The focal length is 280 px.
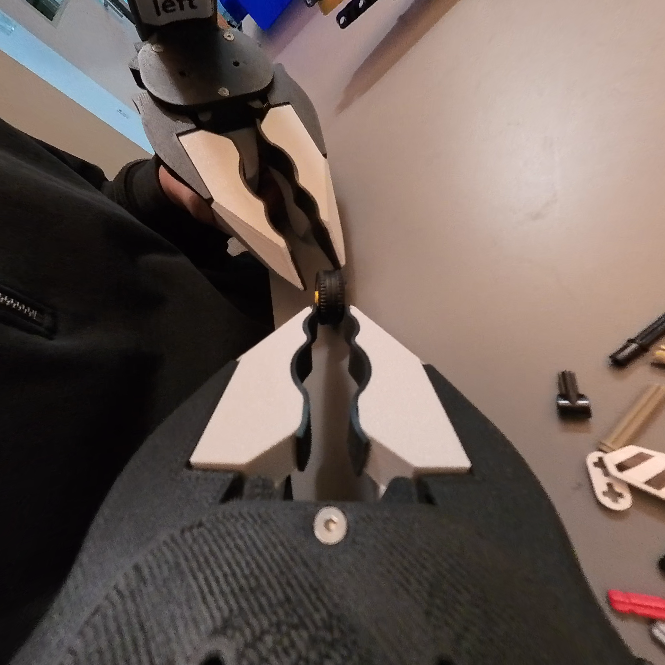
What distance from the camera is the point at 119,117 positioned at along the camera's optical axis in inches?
125.70

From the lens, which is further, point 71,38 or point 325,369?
point 71,38

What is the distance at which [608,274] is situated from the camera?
10.0 cm

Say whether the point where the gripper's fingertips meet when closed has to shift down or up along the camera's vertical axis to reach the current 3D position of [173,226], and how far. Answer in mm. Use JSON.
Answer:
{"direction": "up", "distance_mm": 91}

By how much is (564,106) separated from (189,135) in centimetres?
18.1

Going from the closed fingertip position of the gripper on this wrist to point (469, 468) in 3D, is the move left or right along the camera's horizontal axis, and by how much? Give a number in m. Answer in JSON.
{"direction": "right", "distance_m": 0.031}

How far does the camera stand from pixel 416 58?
0.190 m

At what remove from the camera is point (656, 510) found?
0.080m

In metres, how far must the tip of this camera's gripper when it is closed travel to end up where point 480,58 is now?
0.164

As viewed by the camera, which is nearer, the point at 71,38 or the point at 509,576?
the point at 509,576

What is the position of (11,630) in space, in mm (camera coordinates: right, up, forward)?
(-135, -126, 118)

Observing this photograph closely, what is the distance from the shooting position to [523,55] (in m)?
0.142

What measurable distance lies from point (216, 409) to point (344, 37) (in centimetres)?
34.0

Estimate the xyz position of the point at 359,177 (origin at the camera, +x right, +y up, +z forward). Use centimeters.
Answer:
(1.9, 10.7, 19.2)

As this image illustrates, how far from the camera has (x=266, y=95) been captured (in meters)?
0.165

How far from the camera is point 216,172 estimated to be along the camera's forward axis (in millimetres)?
147

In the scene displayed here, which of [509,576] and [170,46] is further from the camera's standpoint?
[170,46]

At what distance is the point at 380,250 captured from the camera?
165 mm

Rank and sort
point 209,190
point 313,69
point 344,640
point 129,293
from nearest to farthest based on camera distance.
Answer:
point 344,640, point 209,190, point 129,293, point 313,69

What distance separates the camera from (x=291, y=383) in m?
0.085

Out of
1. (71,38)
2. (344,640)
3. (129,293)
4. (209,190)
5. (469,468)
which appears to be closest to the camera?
(344,640)

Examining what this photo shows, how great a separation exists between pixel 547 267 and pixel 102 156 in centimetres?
438.5

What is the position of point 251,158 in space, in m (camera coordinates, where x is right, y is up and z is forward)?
(-0.053, 0.115, 0.184)

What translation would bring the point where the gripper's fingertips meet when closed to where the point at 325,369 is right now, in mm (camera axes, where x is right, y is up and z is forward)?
(-4, -37, 13)

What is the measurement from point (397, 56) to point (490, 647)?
294mm

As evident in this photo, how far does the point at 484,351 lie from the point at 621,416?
44 millimetres

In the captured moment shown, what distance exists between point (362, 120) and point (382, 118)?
0.81 inches
